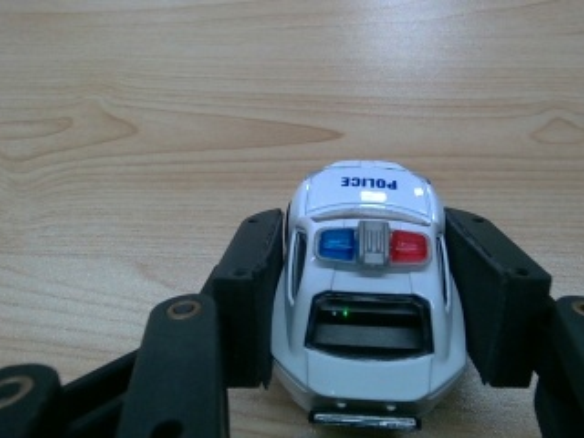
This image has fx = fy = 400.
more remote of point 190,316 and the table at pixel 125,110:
the table at pixel 125,110
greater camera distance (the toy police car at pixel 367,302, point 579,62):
point 579,62
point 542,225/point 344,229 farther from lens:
point 542,225
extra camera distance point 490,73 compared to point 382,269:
7.6 cm
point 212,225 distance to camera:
12.4 cm
